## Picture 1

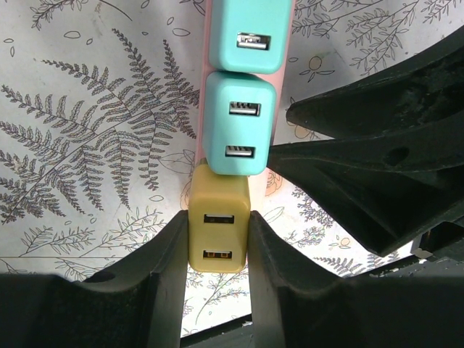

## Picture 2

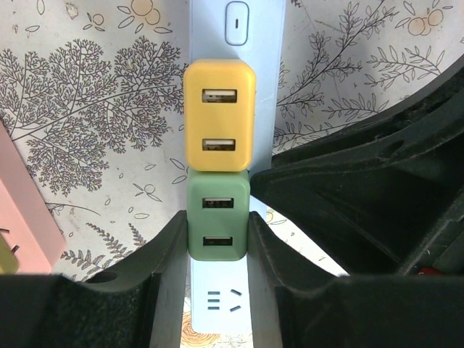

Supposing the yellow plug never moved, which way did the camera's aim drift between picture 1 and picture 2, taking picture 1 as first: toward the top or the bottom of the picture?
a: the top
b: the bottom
b
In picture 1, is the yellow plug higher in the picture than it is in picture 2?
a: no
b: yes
a
